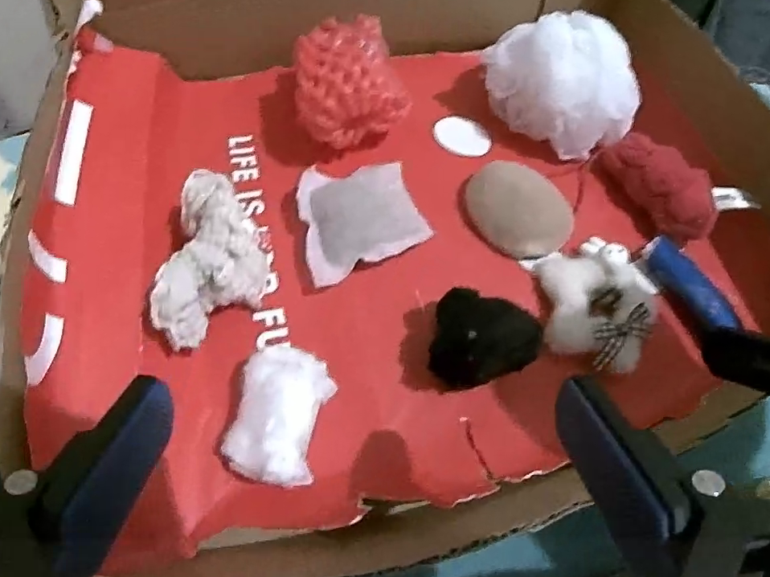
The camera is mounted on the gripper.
To make 'the white cotton tuft is ___ the camera than the tan disc' false, which would you put in the blank, farther from or closer to?
Answer:
farther from
From the viewpoint of someone facing the lens, which side is the red liner on when compared to the coral knitted ball, left or right?
Answer:
right
Would a gripper starting at the left edge of the image have more or less risk of hitting the tan disc than one at the right edge?
Answer:
less
If the image were rotated 180 degrees, which side of the red liner would the coral knitted ball be on, left or right?
Answer:
left
Which side of the tan disc, left or right in the camera view, faces away from the white cotton tuft?
Answer:
right
If the photo were flipped upside down, which of the white cotton tuft or the red liner would end up nearer the bottom edge?
Answer:
the red liner
